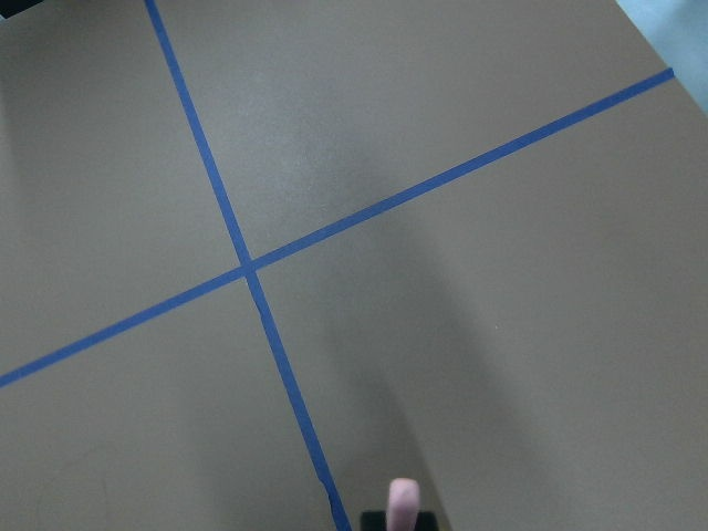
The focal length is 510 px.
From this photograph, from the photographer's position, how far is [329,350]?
16.11 inches

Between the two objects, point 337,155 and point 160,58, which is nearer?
point 337,155

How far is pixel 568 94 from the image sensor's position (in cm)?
44.1

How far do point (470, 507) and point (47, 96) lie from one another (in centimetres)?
55.5

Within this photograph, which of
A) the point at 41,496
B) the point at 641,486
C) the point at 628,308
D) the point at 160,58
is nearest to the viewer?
the point at 641,486

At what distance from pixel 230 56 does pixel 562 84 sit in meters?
0.314

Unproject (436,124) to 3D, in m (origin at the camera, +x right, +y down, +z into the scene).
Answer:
(0.072, -0.123, 0.453)

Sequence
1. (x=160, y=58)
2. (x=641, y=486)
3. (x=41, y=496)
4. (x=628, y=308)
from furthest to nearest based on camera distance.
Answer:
1. (x=160, y=58)
2. (x=41, y=496)
3. (x=628, y=308)
4. (x=641, y=486)

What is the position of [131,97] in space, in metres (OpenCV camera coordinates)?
(-0.224, -0.166, 0.511)

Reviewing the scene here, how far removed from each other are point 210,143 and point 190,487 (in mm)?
299

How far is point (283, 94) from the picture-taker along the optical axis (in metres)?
0.486

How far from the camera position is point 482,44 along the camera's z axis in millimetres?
468

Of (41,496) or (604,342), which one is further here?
(41,496)

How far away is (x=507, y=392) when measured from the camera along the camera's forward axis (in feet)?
1.248

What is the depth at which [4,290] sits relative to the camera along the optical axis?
1.542 feet

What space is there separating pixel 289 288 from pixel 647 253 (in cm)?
28.4

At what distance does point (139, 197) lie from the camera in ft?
1.564

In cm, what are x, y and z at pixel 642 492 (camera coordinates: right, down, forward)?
(19.6, 15.7, 34.9)

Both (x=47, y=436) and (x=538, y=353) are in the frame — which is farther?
(x=47, y=436)

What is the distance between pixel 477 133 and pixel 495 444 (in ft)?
0.836

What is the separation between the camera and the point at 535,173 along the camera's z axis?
426 mm

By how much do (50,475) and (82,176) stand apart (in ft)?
0.881

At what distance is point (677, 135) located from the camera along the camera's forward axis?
0.417 metres
